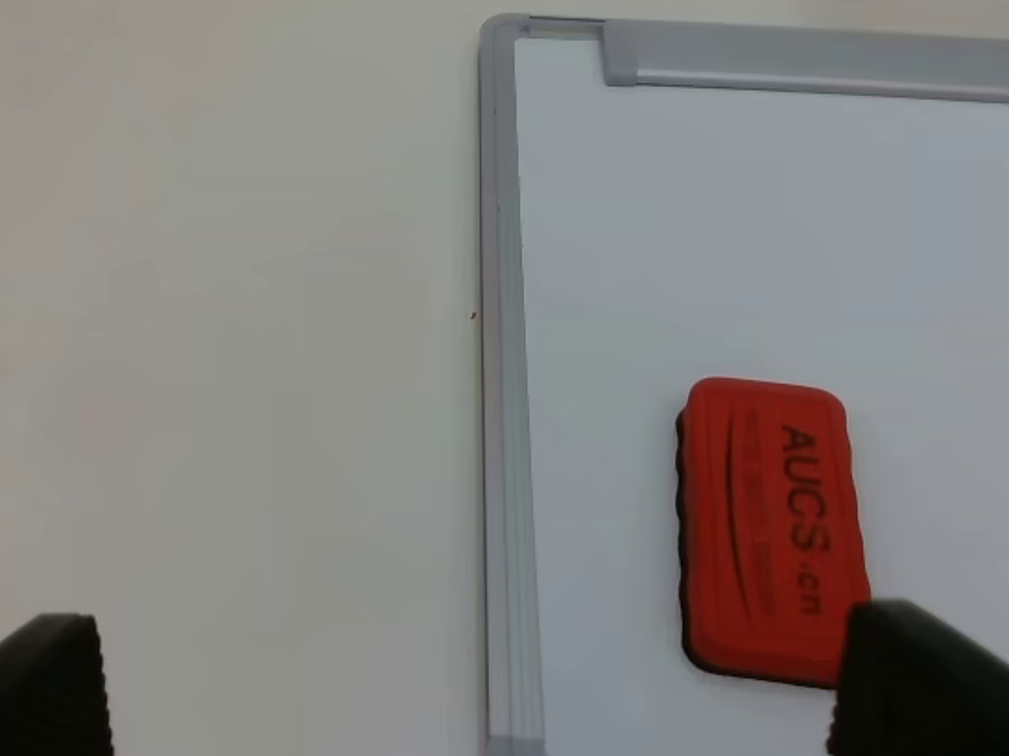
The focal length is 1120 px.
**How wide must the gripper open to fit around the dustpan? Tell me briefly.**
I don't see the dustpan anywhere in the frame.

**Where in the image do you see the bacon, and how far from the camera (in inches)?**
No bacon in view, so I can't say.

